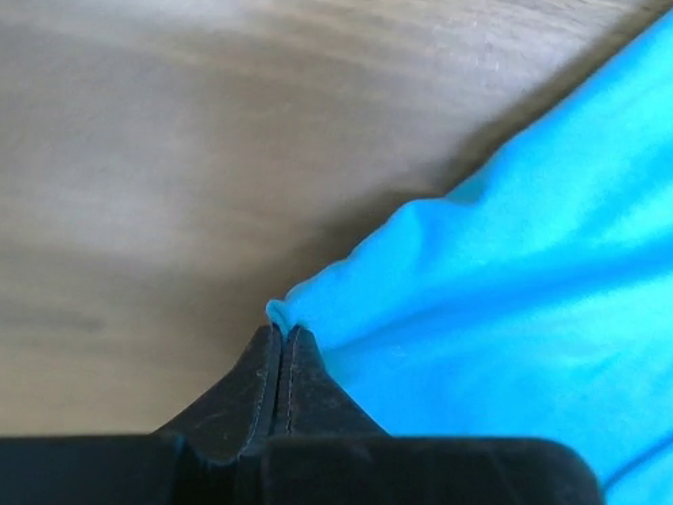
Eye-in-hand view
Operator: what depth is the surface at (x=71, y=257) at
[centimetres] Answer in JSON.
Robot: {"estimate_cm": 15.2}
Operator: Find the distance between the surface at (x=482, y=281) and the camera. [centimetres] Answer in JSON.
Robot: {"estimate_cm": 16.2}
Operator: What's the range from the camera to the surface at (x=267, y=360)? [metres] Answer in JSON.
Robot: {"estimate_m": 0.111}
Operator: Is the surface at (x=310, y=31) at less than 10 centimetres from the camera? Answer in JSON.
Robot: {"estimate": false}
